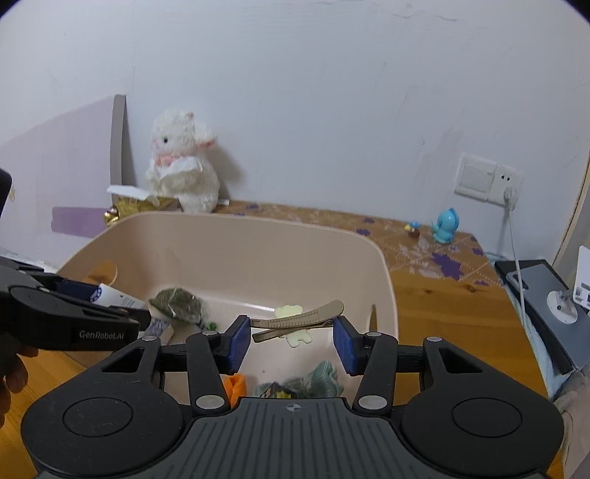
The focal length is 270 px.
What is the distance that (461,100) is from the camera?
15.59 inches

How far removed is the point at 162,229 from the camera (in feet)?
0.99

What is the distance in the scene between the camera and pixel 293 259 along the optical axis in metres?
0.29

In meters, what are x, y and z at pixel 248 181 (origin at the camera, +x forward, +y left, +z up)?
(0.591, 0.099, 0.172)

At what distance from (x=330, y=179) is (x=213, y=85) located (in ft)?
1.06

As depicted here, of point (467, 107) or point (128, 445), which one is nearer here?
point (128, 445)

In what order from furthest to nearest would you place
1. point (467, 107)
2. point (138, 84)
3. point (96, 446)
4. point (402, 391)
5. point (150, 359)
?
point (138, 84)
point (467, 107)
point (402, 391)
point (150, 359)
point (96, 446)

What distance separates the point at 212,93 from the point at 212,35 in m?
0.14

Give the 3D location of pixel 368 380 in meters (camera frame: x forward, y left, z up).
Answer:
(0.067, -0.020, -0.032)

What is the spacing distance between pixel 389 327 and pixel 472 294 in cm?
29.2

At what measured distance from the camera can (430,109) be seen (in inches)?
16.77

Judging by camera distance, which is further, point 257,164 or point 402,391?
point 257,164

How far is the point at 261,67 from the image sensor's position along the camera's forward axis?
1.455ft

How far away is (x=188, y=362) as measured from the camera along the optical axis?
7.5 centimetres

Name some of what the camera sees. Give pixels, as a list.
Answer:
- pale yellow charm (298,338)

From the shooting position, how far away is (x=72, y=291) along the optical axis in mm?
177

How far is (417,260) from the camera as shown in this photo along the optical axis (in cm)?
44.1

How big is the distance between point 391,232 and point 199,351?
49.5 centimetres
